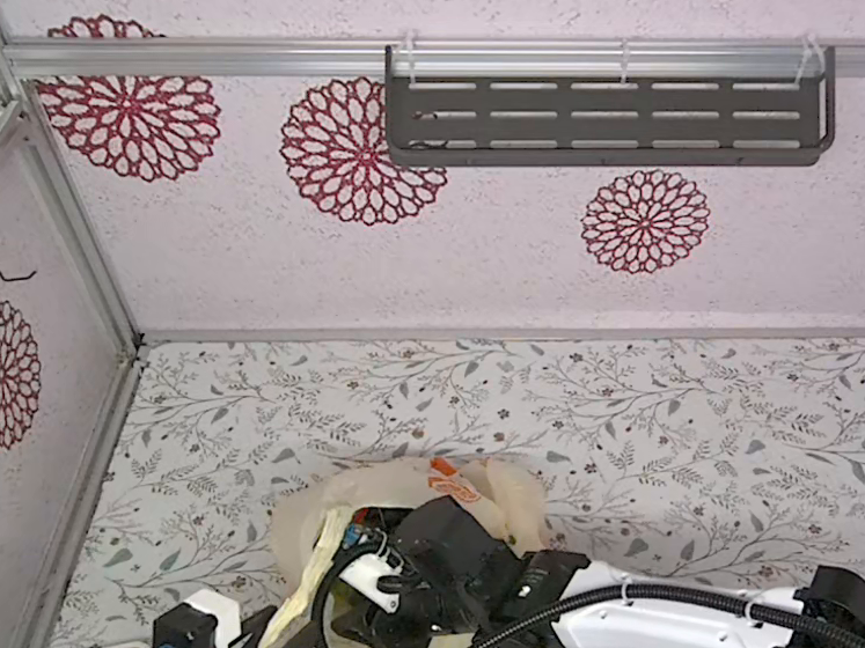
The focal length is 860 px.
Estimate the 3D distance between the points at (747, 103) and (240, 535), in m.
0.77
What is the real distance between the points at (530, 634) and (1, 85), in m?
0.83
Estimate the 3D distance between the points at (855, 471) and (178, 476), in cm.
85.2
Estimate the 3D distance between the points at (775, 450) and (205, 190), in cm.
79.9
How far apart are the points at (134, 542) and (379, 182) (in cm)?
53.2
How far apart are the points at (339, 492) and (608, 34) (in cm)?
57.6
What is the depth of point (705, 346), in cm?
123.2
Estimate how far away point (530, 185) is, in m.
1.10
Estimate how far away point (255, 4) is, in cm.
91.1
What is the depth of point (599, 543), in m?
1.02
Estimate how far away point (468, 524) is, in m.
0.67
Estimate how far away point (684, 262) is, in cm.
120.2
